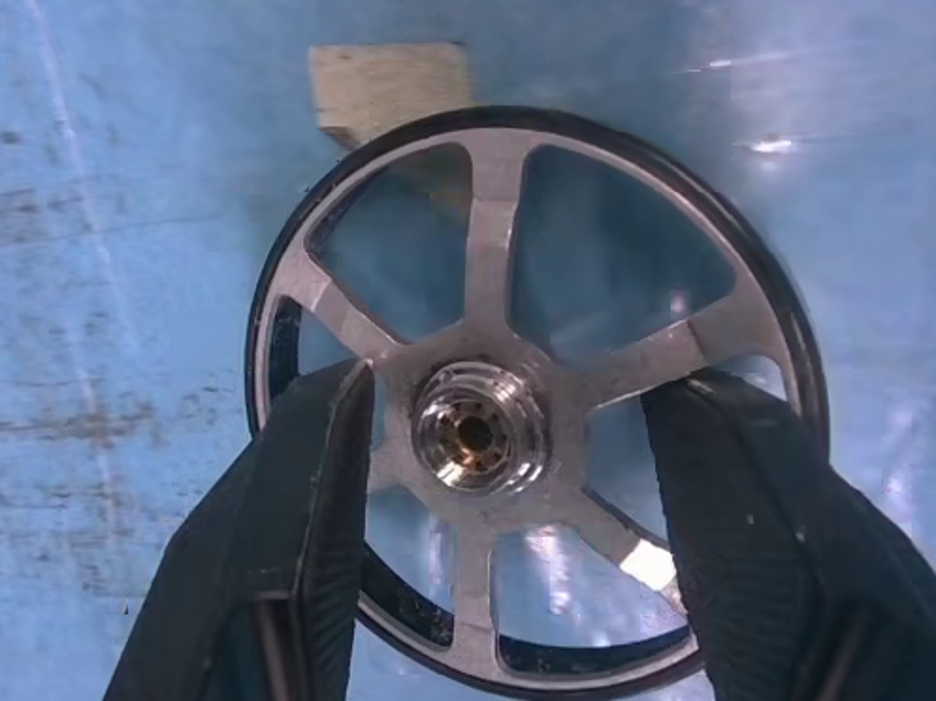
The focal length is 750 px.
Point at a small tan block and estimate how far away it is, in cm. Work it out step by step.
Position in the image: (387, 85)
Opposite edges: (314, 97), (472, 92)
Size in the image = √((472 - 314)² + (97 - 92)²) = 158 px
Actual size ≈ 2.5 cm
Depth = focal length × actual size / size in the image = 750 × 2.5 / 158 = 11.9 cm
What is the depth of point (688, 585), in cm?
9.0
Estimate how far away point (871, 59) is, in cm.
9.9
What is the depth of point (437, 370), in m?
0.11
